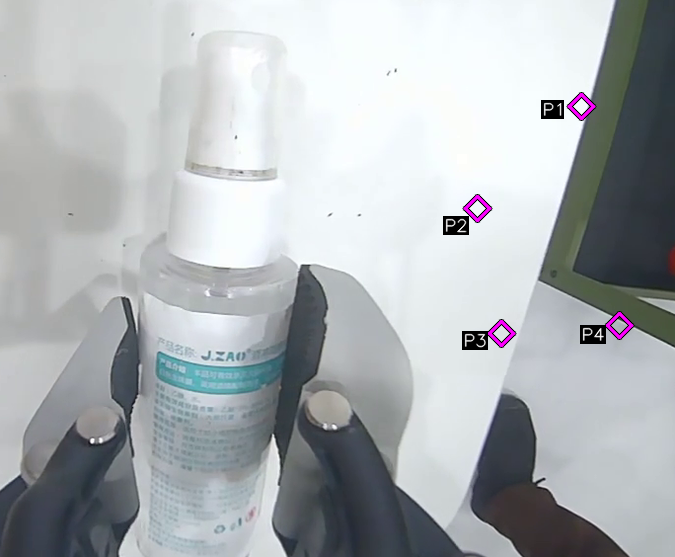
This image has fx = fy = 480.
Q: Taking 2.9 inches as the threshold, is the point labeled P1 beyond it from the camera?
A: yes
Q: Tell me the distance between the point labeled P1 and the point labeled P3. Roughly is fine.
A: 3 inches
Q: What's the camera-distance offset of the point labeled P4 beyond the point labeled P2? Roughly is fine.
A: 30 inches
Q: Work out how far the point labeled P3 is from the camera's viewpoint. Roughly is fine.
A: 7 inches
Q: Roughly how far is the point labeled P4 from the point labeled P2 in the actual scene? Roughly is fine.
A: 35 inches
